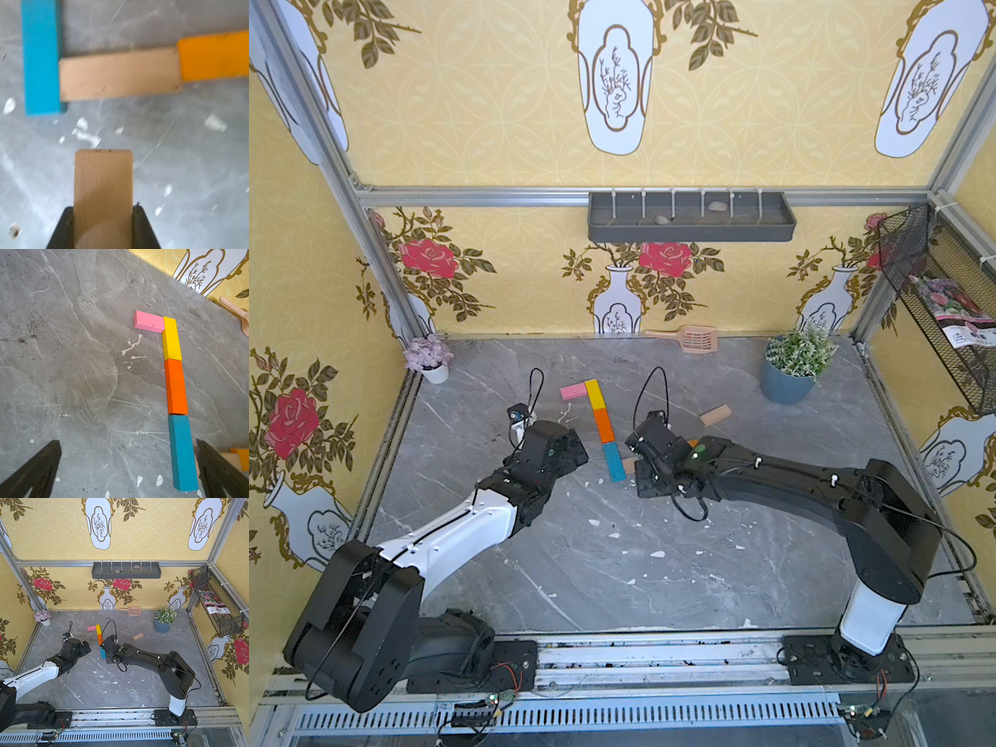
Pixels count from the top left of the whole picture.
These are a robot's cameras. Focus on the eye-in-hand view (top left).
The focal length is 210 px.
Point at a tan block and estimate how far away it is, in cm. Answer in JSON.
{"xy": [120, 75], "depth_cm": 15.5}
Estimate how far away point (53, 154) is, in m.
0.176
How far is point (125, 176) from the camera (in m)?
0.087
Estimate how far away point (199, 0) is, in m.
0.167
